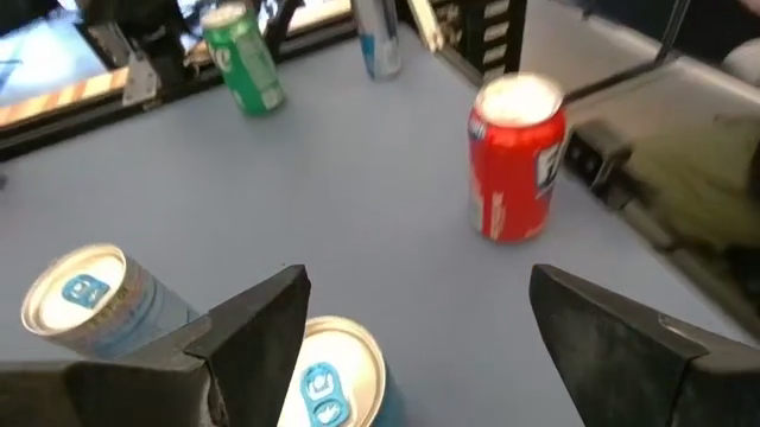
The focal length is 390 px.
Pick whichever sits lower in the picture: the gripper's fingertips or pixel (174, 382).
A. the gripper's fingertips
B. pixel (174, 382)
B.
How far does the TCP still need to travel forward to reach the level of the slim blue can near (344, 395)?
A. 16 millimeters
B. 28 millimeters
A.
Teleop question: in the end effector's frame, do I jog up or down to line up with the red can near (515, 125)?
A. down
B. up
B.
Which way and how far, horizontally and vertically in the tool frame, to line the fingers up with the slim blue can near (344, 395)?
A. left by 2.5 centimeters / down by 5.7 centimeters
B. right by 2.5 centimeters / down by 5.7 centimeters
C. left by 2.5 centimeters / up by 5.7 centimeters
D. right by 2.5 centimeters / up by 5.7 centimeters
A.
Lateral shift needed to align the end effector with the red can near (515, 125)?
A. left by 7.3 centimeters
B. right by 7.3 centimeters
B.
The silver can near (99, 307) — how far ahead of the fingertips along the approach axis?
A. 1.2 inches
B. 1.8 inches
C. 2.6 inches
C.
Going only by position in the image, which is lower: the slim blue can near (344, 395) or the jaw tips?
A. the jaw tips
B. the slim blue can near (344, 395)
B.
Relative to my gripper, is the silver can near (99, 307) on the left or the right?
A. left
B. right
A.
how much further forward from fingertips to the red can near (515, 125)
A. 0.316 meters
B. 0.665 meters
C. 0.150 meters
C.
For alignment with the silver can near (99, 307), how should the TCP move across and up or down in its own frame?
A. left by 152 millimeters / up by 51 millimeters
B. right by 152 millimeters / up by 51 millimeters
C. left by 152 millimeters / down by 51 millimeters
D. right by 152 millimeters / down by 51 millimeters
C.
